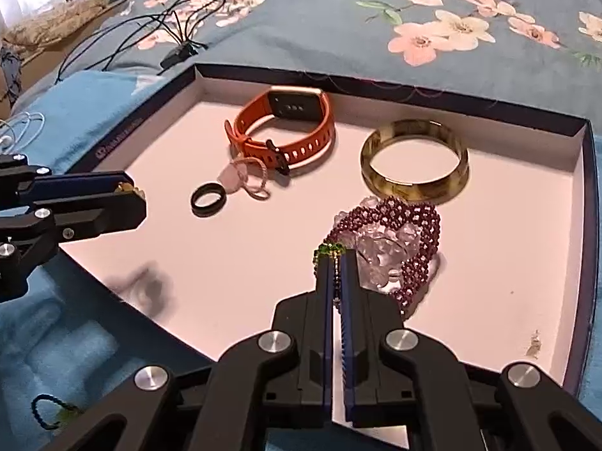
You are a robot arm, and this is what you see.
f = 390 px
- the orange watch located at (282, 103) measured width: 6.6 centimetres
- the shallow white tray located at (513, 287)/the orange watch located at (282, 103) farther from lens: the orange watch
